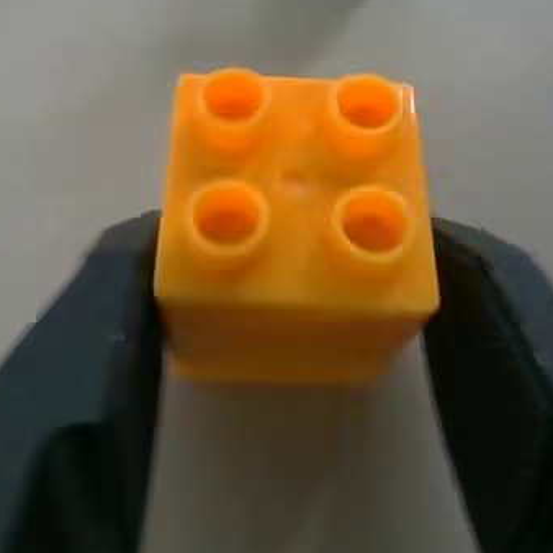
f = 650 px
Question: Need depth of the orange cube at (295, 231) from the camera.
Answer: 7.8 cm

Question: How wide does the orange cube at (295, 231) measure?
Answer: 3.3 cm

